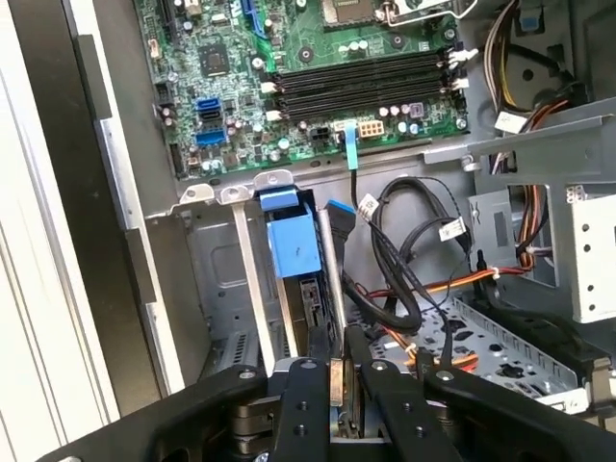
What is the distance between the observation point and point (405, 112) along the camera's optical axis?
299mm

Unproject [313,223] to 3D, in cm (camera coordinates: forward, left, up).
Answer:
(17.4, -0.2, 0.5)

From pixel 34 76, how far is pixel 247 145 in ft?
0.564

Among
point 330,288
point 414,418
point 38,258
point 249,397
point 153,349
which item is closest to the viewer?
point 414,418

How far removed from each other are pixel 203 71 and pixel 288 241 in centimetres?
19.2

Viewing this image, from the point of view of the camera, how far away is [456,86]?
0.297 meters

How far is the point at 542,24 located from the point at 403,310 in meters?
0.272

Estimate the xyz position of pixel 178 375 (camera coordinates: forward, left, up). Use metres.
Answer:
(0.167, 0.057, -0.062)

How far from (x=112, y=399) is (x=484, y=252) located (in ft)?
0.845

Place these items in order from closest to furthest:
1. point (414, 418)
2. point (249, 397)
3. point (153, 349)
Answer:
point (414, 418) < point (249, 397) < point (153, 349)

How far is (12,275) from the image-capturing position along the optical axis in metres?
0.316

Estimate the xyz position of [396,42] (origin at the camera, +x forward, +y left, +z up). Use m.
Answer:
(0.302, -0.070, 0.154)

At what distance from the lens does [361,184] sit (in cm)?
32.7

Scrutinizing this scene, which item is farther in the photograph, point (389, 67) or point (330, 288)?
point (389, 67)

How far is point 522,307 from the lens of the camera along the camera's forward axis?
0.927ft

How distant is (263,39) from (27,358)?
13.13 inches

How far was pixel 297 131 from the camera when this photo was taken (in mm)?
303

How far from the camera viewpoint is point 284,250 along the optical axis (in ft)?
0.567

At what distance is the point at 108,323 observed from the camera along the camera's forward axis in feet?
0.506

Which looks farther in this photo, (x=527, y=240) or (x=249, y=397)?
(x=527, y=240)

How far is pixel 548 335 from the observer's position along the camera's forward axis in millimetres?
228

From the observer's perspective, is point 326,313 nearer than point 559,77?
Yes

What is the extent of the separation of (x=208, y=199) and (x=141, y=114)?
117 mm
